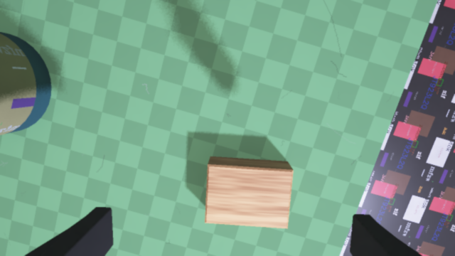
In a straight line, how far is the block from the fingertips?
57 mm
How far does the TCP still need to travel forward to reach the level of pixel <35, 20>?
76 mm
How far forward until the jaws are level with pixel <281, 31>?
77 mm
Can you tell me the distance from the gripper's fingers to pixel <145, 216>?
105 mm
